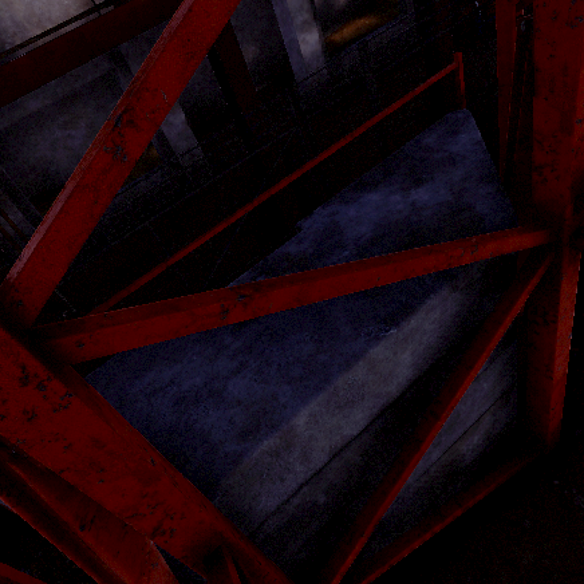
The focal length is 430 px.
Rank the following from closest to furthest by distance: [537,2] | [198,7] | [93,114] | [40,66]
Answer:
[198,7] < [537,2] < [40,66] < [93,114]

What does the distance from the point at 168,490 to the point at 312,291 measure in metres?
0.81

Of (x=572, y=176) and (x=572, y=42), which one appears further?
(x=572, y=176)

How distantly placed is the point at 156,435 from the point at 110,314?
1316 millimetres

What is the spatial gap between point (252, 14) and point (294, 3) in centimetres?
436

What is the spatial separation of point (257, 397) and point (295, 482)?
508 millimetres

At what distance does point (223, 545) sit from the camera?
1.68 metres

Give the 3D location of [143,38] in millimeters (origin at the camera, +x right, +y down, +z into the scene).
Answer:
(-2970, -5064, 8206)

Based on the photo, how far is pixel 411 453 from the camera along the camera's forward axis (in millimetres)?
2482

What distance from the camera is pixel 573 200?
220cm

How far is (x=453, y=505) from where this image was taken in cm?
329

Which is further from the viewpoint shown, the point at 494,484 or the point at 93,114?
the point at 93,114

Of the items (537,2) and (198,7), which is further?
(537,2)

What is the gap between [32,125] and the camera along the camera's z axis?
11.0 metres

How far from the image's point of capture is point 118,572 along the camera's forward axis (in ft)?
6.47

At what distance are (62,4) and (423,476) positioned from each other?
9.29 metres

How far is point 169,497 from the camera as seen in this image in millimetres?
1401

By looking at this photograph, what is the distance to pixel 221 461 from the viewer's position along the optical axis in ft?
6.60

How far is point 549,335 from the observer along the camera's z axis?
2868 millimetres

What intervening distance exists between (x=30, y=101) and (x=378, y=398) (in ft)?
28.2

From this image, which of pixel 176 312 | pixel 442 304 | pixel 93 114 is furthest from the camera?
pixel 93 114

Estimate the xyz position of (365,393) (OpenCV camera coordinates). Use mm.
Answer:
(378, 536, 2330)

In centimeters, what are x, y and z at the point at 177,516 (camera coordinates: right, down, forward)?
(-40, 77, 146)
